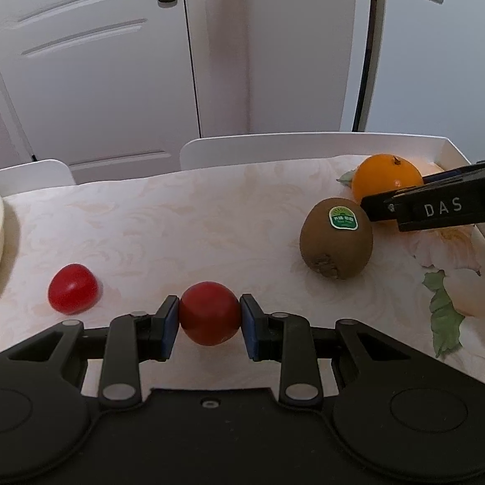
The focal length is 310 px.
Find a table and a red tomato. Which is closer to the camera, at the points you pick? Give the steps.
Table: at (173, 219), depth ≈ 24.0 cm
Red tomato: at (209, 318), depth ≈ 13.5 cm
Compare the depths: 13.5 < 24.0
Closer to the camera: red tomato
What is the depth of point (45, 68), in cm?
92.5
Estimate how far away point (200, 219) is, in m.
0.240
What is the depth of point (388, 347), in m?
0.077
